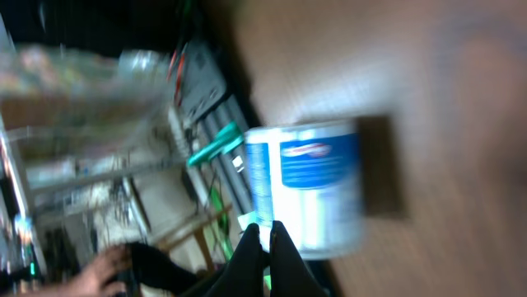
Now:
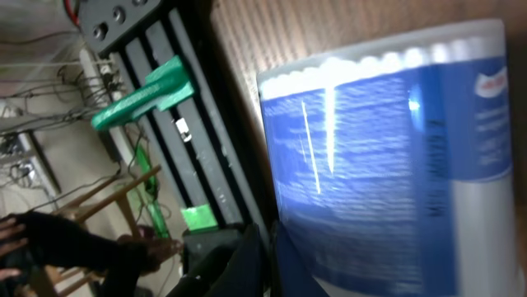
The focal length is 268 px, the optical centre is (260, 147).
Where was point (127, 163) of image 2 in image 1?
[203, 203]
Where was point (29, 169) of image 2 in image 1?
[128, 212]
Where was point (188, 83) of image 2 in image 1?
[239, 136]
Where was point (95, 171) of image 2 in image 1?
[178, 210]
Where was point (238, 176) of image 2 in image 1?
hidden
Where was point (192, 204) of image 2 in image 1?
[244, 211]
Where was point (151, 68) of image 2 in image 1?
[219, 129]
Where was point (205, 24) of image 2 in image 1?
[248, 101]
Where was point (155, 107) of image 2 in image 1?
[221, 152]
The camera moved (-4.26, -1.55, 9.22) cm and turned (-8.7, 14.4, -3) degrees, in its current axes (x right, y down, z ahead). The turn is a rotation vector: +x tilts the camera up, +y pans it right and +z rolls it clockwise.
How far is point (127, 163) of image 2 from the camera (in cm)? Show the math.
In image 1: (203, 203)
Lens distortion: small
Corrected for the turn = (203, 203) rotated by (8.7, -14.4, 3) degrees = (127, 159)
Parallax in y = 159 - 163 = -4 px, too small to triangulate
Depth ≈ 151.5 cm
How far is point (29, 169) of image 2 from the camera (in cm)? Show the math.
In image 1: (128, 212)
Lens distortion: small
Corrected for the turn = (128, 212) rotated by (8.7, -14.4, 3) degrees = (32, 168)
Parallax in x = 32 - 29 = 3 px, too small to triangulate
Depth ≈ 199.4 cm
